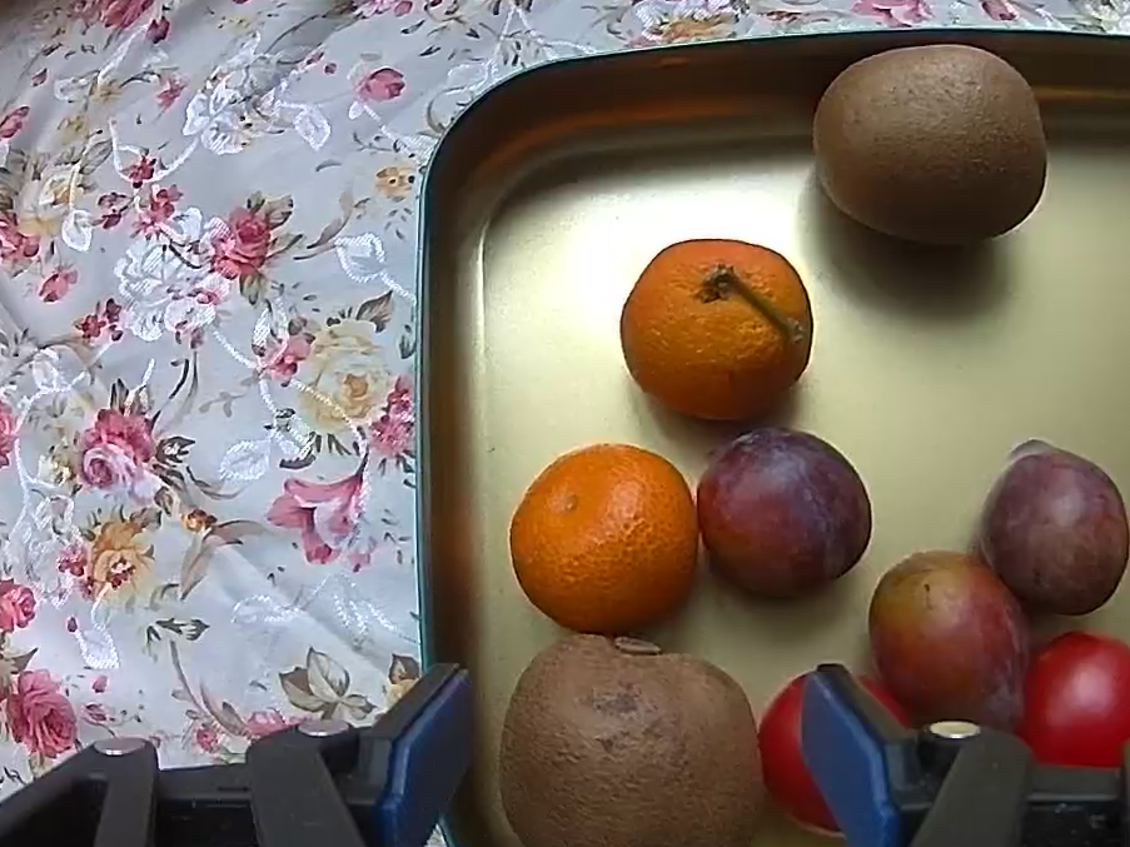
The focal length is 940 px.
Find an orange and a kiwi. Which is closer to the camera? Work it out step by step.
Orange: pixel (718, 315), depth ≈ 19.8 cm
Kiwi: pixel (628, 745), depth ≈ 16.3 cm
Comparison: 16.3 < 19.8
Closer: kiwi
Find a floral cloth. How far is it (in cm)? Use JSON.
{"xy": [65, 5], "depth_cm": 29.3}
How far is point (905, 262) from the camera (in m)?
0.232
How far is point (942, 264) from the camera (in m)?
0.231
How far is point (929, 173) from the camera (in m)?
0.200
